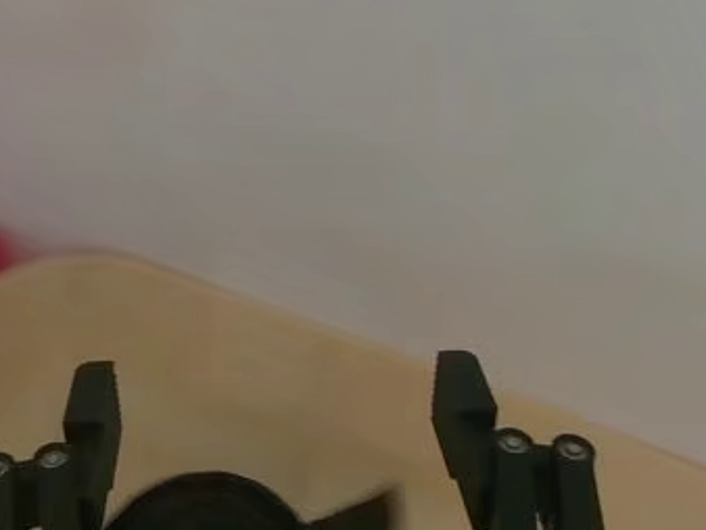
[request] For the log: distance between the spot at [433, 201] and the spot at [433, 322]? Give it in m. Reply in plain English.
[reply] distance from the spot at [433, 201] to the spot at [433, 322] is roughly 0.052 meters
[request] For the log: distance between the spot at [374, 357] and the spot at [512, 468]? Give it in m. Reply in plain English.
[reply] distance from the spot at [374, 357] to the spot at [512, 468] is roughly 0.132 meters
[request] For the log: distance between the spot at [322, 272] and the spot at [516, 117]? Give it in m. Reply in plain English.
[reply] distance from the spot at [322, 272] to the spot at [516, 117] is roughly 0.089 meters
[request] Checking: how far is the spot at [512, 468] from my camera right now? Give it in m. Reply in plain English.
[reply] Measured from the camera, the spot at [512, 468] is 0.152 meters away.
